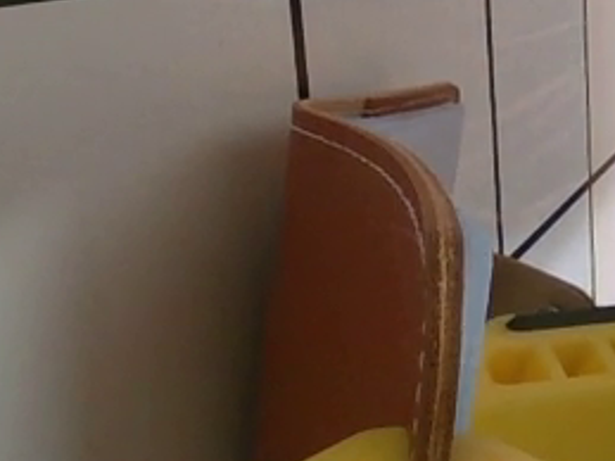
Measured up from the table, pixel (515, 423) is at 2.0 in.
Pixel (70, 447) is 0.0 in above the table.
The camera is 4.0 in above the table.
